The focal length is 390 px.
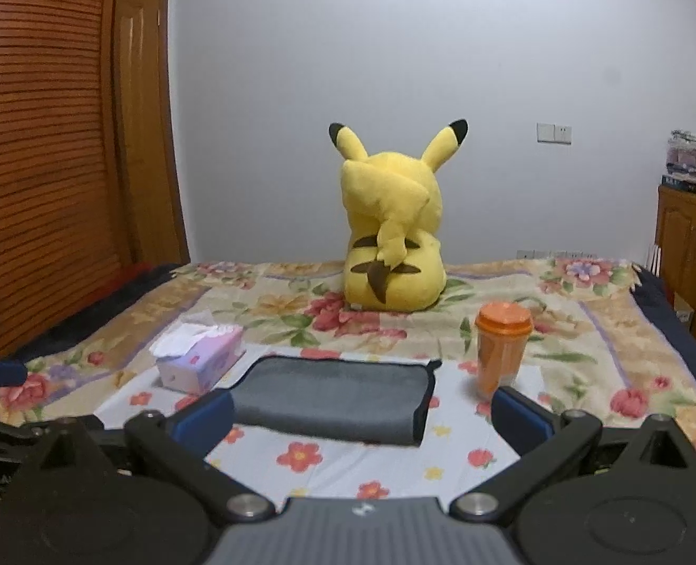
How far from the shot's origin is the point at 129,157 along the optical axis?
1656 mm

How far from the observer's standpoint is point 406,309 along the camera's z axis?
2.829 feet

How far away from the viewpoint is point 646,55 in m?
1.224

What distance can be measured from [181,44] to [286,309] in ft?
6.001

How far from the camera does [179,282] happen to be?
107.4cm

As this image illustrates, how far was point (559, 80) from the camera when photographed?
142.6 cm

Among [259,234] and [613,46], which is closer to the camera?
[613,46]

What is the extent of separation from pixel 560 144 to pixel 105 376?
189.2 cm

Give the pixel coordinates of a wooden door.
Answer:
(46,138)

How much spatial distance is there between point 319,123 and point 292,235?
0.598m

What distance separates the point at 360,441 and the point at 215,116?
1928 millimetres

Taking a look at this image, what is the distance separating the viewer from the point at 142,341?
772mm

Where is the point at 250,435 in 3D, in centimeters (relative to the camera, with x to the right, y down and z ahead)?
(-13.4, 20.5, 48.9)

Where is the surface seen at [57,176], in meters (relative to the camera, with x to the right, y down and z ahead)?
(-0.755, -0.282, 0.780)

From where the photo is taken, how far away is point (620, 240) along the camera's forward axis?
159.1 centimetres

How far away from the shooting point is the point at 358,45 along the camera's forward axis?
5.259 ft

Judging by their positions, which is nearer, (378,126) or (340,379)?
(340,379)

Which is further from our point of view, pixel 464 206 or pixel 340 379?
pixel 464 206
